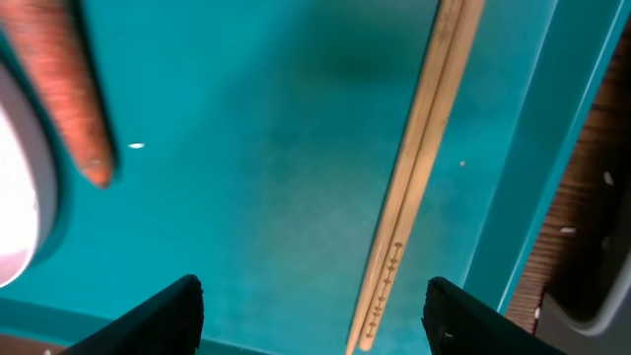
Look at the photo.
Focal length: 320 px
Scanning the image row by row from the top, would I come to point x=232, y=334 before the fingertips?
no
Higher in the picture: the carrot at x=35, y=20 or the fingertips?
the carrot at x=35, y=20
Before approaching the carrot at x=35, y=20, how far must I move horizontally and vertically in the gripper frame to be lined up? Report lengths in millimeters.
105mm left, 75mm up
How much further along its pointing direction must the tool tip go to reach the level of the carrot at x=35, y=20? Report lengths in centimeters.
6.1cm
